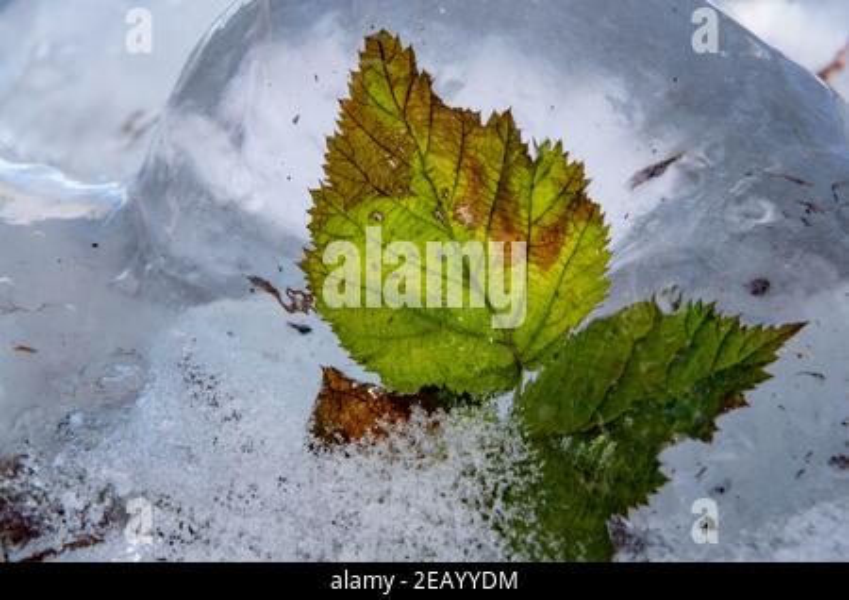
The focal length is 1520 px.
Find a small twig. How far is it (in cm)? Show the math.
Position in the image: (65, 550)
Edge pixels: (19, 561), (102, 538)
Size in the image = √((102 - 19)² + (561 - 538)²) = 86 px
True size ≈ 1.7 cm
Distance = focal length · true size / size in the image = 1520 · 1.7 / 86 = 30.0 cm
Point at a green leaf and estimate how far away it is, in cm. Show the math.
Position in the image: (446, 206)
Edge pixels: (363, 51), (525, 368)
Size in the image = √((525 - 363)² + (368 - 51)²) = 356 px
True size ≈ 7.3 cm
Distance = focal length · true size / size in the image = 1520 · 7.3 / 356 = 31.2 cm
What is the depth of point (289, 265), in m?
0.36
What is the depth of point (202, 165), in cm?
37.4
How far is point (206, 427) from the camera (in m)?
0.33
